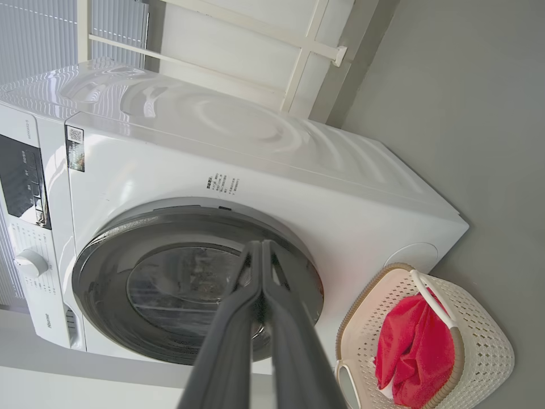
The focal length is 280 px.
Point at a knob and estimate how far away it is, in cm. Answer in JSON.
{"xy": [30, 263], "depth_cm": 51.9}
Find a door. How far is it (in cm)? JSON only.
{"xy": [106, 272], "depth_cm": 51.1}
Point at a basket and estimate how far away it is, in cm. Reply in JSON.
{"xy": [491, 352], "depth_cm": 38.2}
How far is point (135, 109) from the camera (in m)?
0.52
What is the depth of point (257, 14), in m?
1.17
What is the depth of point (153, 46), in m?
1.21
